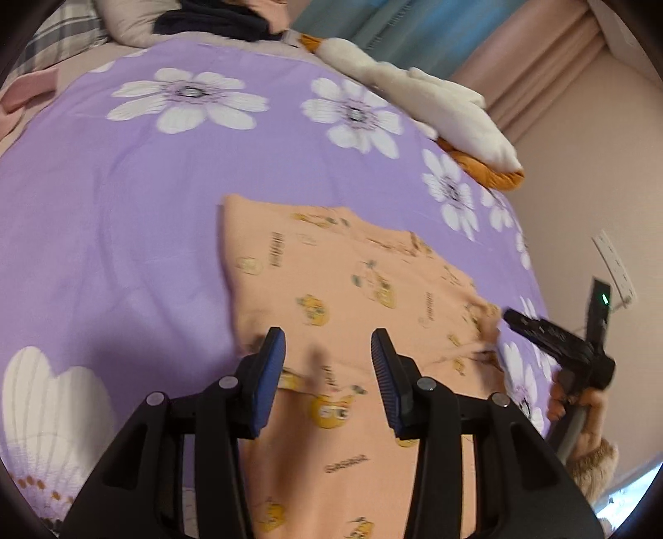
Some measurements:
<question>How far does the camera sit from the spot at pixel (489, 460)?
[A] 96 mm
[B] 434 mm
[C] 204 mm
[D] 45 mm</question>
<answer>D</answer>
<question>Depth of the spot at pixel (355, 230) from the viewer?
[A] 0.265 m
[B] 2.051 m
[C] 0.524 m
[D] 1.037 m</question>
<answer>A</answer>
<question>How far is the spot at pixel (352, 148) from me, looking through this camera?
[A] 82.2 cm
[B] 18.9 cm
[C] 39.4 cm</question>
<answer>C</answer>
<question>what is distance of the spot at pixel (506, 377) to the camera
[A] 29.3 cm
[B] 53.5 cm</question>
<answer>A</answer>
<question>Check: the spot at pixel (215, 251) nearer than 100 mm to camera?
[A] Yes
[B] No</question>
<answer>B</answer>
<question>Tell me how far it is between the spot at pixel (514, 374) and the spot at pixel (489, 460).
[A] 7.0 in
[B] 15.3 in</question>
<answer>B</answer>
